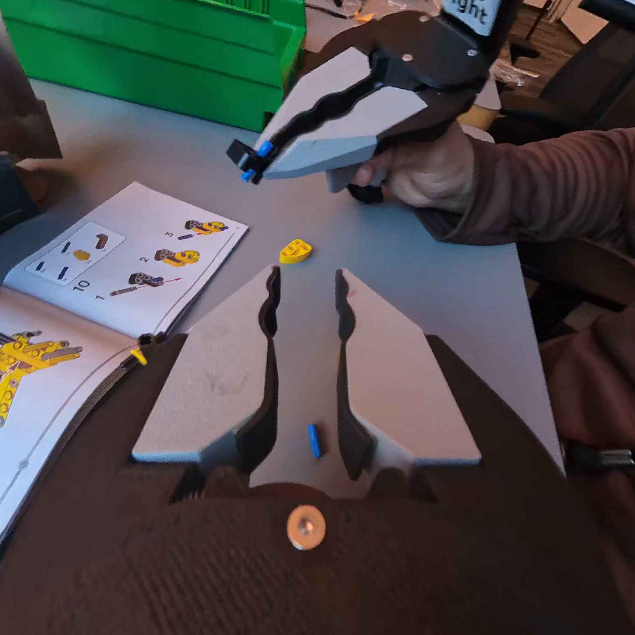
From the camera's point of view, which is nearer: the green bin near (132,21) or the loose blue pin near (313,441)?
a. the green bin
b. the loose blue pin
Answer: b
Looking at this photo, what's the depth of point (633,579)?
a. 85 millimetres
b. 170 millimetres
c. 340 millimetres
d. 680 millimetres
Answer: b
I'd like to know the distance between the green bin near (132,21) and point (135,15).
Answer: 7 millimetres
I'd like the distance from the camera to point (353,300).
a. 109 millimetres
b. 217 millimetres
Answer: a
What's the z-distance of the instruction booklet near (124,260) from the camera?
a. 373 millimetres
b. 211 millimetres
c. 120 millimetres
Answer: b
how far away is point (225,337) from the camera in this shot
a. 20 millimetres
b. 34 millimetres
c. 56 millimetres
d. 92 millimetres
Answer: d
Work out how far point (633,579) is from the instruction booklet near (124,260).
a. 194 millimetres
b. 330 millimetres
c. 562 millimetres
d. 957 millimetres
Answer: b
What distance separates point (300,215) from the camera?
a. 277 millimetres
b. 59 millimetres
c. 128 millimetres
d. 27 millimetres
Answer: a
